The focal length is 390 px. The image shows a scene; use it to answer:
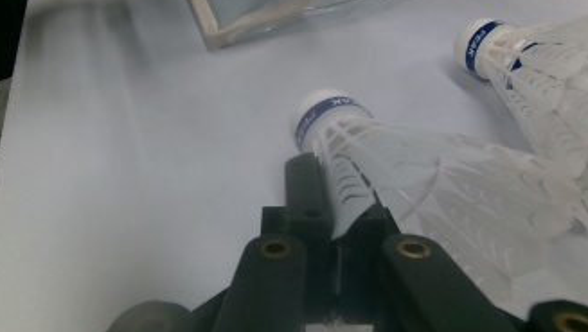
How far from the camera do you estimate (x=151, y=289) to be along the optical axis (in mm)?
150

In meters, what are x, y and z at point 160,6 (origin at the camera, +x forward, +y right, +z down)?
(0.285, -0.099, -0.119)

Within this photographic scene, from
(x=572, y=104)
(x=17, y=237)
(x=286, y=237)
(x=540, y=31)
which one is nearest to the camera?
(x=286, y=237)

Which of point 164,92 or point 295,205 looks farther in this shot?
point 164,92

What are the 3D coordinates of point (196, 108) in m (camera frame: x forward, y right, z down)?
(0.210, -0.053, -0.031)

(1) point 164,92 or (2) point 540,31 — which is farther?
(1) point 164,92

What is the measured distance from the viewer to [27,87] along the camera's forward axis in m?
0.249

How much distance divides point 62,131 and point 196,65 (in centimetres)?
8.5

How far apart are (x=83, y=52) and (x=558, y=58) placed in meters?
0.272

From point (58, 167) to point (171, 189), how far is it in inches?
2.74

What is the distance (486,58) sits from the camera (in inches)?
6.83

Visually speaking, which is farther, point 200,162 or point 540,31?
point 200,162

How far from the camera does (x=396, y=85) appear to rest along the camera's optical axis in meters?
0.198

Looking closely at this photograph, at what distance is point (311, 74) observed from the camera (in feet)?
0.698

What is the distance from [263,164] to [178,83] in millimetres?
85

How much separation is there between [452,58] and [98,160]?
0.626 feet

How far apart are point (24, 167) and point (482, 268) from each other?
0.716 feet

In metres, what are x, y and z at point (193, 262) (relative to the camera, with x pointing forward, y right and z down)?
(0.154, -0.040, 0.038)

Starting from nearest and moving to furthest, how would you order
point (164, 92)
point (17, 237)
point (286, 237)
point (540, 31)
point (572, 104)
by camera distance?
1. point (286, 237)
2. point (572, 104)
3. point (540, 31)
4. point (17, 237)
5. point (164, 92)

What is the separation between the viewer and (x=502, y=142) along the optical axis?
0.547ft

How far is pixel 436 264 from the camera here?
6.6 centimetres

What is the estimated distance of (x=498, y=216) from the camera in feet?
0.356

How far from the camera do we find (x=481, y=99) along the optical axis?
184 millimetres
